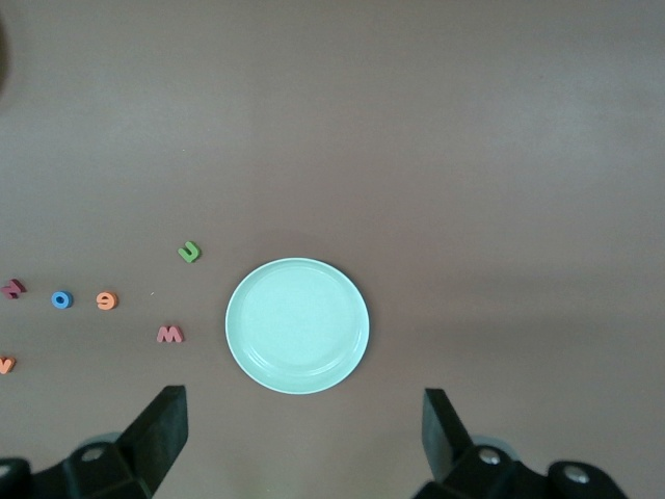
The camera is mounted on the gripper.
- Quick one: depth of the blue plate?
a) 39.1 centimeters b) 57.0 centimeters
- b) 57.0 centimeters
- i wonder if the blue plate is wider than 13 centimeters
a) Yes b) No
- a) Yes
